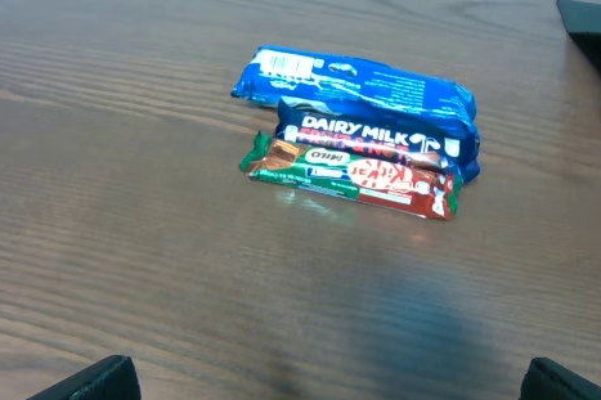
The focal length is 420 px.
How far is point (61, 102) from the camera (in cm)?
32.0
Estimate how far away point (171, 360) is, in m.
0.206
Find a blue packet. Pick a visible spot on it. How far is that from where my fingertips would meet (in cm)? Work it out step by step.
Where the fingertips would meet: pixel (322, 379), depth ~ 9.5 cm
Blue packet: pixel (332, 79), depth ~ 29.1 cm
Ahead = object depth - fingertip depth = 29.1 - 9.5 = 19.6 cm
Right of the fingertips ~ 0.5 cm
Down from the fingertips ~ -14.0 cm
Total distance = sqrt(ahead**2 + right**2 + down**2) = sqrt(19.6**2 + 0.5**2 + (-14.0)**2) = 24.1 cm
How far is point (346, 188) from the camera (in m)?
0.265
